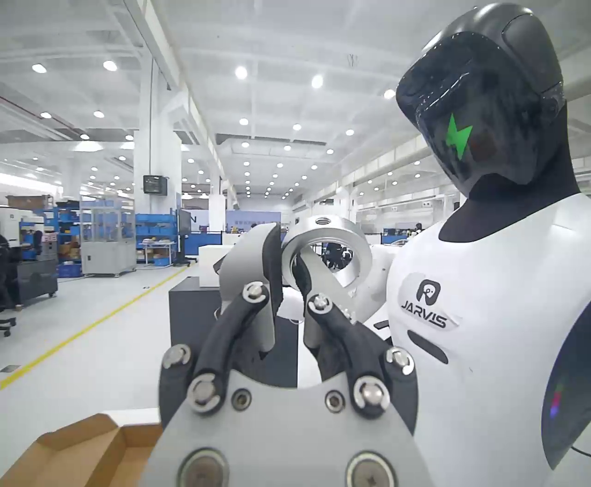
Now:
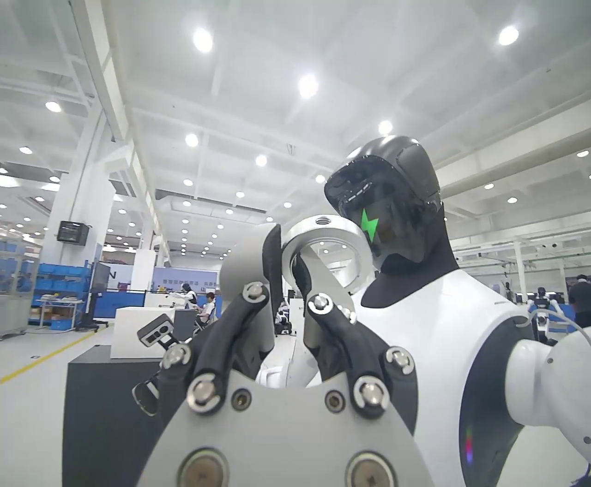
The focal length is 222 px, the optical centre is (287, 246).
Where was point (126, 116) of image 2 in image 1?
[175, 59]
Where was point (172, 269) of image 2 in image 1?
[241, 211]
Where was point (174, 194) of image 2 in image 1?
[232, 137]
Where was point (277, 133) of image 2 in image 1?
[334, 42]
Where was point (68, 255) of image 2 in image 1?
[155, 205]
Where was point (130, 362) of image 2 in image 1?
[214, 290]
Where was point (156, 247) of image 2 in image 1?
[224, 191]
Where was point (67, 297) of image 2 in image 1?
[162, 240]
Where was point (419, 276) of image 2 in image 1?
[523, 203]
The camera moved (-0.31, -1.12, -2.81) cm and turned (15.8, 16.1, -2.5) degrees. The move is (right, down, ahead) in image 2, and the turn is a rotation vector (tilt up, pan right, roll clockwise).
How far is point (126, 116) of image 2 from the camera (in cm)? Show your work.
In image 1: (175, 59)
Lens distortion: too large to triangulate
Depth by eye ≈ 484.5 cm
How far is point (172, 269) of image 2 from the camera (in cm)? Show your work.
In image 1: (241, 211)
Lens distortion: small
Without the rotation = (241, 211) rotated by (-15.8, -16.1, 2.5) degrees = (171, 269)
Shift in x = 171 - 172 = -1 px, too small to triangulate
Depth by eye ≈ 743.1 cm
